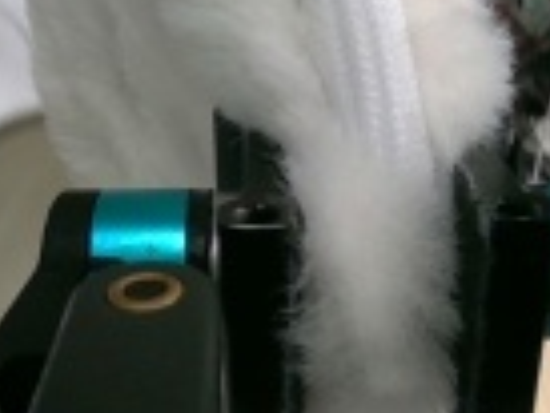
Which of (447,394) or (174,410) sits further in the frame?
(447,394)

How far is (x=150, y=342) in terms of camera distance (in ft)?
0.226

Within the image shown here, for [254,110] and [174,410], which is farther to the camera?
[254,110]

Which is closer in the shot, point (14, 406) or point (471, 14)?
point (14, 406)

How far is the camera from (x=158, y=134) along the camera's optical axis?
12.6 cm

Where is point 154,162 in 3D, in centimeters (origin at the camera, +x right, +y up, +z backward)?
(-1.8, 0.7, -13.0)

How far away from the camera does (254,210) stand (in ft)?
0.289

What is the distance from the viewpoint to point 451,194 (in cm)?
9.7

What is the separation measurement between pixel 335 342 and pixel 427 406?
14 millimetres

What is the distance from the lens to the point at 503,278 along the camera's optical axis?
0.286 ft

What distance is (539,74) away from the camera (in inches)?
58.40

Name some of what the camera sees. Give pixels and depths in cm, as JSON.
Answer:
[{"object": "pouch", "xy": [279, 10], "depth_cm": 9.9}]

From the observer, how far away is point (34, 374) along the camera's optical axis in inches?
3.10

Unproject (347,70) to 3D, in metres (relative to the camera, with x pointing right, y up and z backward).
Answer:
(0.008, 0.015, -0.097)

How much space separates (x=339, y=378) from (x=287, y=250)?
17mm

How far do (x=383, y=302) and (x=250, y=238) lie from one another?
1.7 centimetres

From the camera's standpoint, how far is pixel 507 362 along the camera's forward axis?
0.091m
